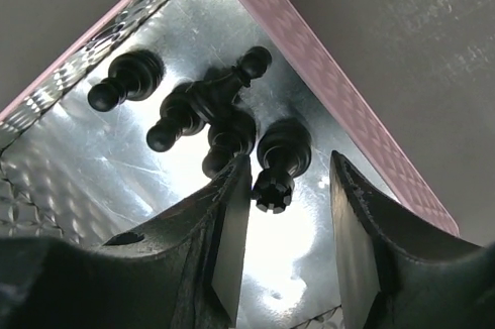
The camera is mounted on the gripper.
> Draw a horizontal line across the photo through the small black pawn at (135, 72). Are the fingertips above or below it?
below
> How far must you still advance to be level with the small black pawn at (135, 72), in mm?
approximately 35 mm
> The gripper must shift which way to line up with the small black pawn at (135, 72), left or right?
left
